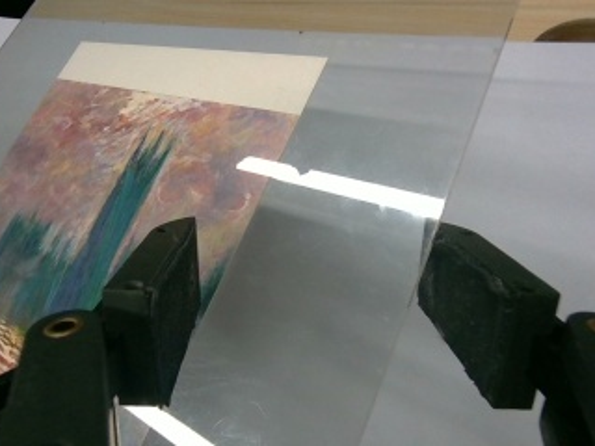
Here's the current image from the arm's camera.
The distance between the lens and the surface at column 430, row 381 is 148 millimetres.
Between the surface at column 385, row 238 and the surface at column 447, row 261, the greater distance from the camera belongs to the surface at column 385, row 238.
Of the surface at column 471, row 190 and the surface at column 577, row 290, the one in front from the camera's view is the surface at column 577, row 290.
